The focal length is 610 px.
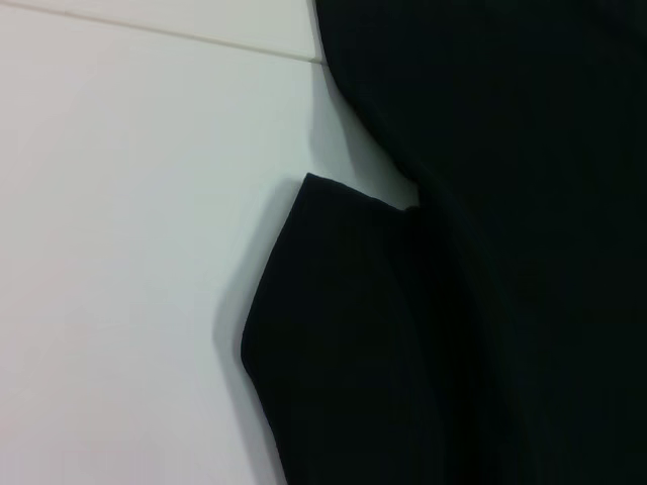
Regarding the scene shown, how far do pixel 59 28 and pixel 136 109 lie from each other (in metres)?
0.062

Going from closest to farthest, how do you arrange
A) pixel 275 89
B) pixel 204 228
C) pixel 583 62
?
pixel 204 228
pixel 275 89
pixel 583 62

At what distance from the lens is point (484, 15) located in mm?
414

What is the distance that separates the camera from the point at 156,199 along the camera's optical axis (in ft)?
0.868

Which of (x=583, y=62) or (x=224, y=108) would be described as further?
(x=583, y=62)

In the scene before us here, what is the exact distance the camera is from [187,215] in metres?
0.265

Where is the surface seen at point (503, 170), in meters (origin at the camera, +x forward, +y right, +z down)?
(0.336, 0.102, -0.041)

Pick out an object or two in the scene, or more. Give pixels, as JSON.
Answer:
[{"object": "sleeve", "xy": [344, 333]}]

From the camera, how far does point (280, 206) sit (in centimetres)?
28.6

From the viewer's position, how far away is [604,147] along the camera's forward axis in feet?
1.231

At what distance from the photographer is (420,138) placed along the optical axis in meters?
0.335

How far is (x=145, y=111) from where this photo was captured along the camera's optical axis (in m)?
0.291

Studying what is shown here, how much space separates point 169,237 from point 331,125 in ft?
0.381

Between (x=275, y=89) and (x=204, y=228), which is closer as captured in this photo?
(x=204, y=228)

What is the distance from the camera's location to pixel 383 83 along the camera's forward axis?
0.352 m

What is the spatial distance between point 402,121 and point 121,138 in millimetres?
149

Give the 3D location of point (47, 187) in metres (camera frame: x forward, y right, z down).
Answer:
(0.252, -0.109, -0.024)

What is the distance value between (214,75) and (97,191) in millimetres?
99
